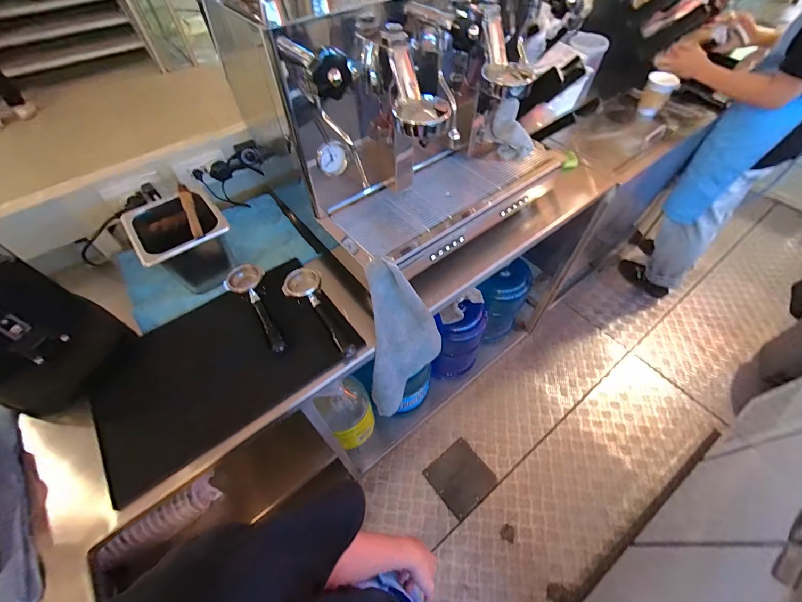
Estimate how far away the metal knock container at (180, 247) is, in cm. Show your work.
Endpoints: (160, 199), (206, 292)
Real span: about 21.7 cm
Apparent span = sqrt((206 - 160)^2 + (292 - 199)^2) = 104 px
Focal length: about 340 px
Depth = focal length * real span / apparent span = 340 * 21.7 / 104 = 70.9 cm
